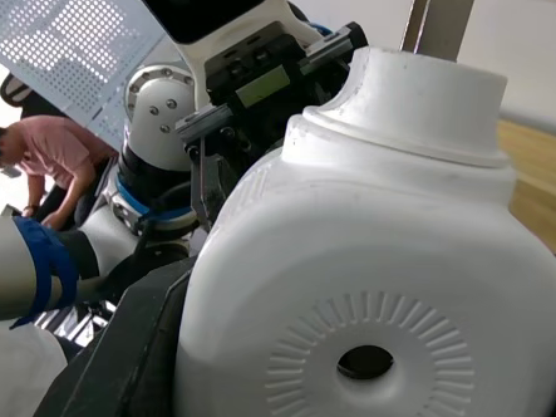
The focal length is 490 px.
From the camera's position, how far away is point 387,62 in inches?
2.67

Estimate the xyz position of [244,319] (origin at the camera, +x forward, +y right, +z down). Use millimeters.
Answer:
(67, -5, 15)

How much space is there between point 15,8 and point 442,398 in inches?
56.13

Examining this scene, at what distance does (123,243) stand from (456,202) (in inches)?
12.22

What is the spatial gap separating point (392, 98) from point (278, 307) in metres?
0.033

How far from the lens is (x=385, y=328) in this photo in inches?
2.68

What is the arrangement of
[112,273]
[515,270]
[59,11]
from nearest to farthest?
1. [515,270]
2. [112,273]
3. [59,11]

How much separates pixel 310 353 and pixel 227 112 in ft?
0.417

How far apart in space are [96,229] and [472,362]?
0.318 meters

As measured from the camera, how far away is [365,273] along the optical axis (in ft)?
0.212

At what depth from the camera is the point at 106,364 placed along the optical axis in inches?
2.53

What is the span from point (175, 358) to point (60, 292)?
0.908ft

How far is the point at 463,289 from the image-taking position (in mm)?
64

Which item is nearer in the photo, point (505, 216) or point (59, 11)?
point (505, 216)

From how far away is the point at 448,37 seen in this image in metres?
0.073

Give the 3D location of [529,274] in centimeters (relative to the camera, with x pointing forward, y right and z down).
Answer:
(6.4, 3.4, 0.9)

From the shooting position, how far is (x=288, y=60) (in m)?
0.177

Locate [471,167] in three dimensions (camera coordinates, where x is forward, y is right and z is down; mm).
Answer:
(65, 26, -6)

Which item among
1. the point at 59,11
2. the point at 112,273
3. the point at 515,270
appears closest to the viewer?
the point at 515,270

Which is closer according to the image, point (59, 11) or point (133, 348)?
point (133, 348)

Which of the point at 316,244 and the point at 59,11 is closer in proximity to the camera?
the point at 316,244

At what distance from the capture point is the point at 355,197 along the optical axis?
6.3cm

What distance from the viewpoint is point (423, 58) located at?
0.065 metres
